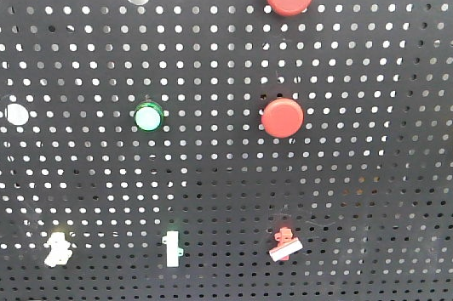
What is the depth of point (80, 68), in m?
0.387
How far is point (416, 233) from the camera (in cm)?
48.2
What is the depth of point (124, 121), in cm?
40.8
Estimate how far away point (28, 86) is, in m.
0.395
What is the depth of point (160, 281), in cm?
50.2
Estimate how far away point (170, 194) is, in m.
0.449
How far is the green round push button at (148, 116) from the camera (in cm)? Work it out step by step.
Edge pixels: (138, 126), (159, 105)
True size ≈ 2.8 cm
Apparent size = √((159 - 138)² + (126 - 105)²) = 30 px
Focal length ≈ 420 px
Distance = focal length × true size / apparent size = 420 × 2.8 / 30 = 39.2 cm
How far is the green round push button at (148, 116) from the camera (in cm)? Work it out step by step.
Edge pixels: (138, 106), (158, 126)
True size ≈ 2.7 cm
Apparent size = √((158 - 138)² + (126 - 106)²) = 28 px
Distance = focal length × true size / apparent size = 420 × 2.7 / 28 = 40.5 cm
